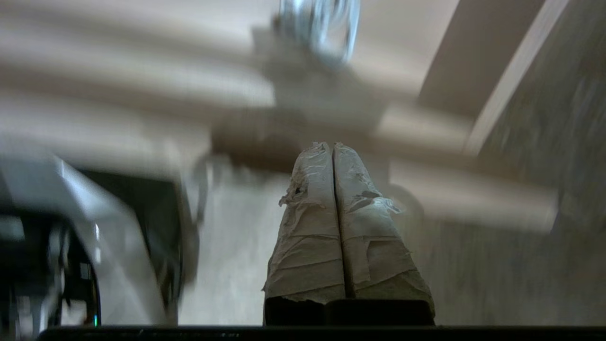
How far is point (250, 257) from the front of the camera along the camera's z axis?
0.888 meters

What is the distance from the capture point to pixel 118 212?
506mm

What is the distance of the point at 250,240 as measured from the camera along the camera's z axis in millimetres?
862

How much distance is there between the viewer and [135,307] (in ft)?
1.890

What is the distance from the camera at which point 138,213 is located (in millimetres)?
551

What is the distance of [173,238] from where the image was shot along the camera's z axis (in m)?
0.670

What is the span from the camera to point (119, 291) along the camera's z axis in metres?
0.549

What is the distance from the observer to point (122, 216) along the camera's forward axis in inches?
20.21

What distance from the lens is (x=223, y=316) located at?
96.0 centimetres
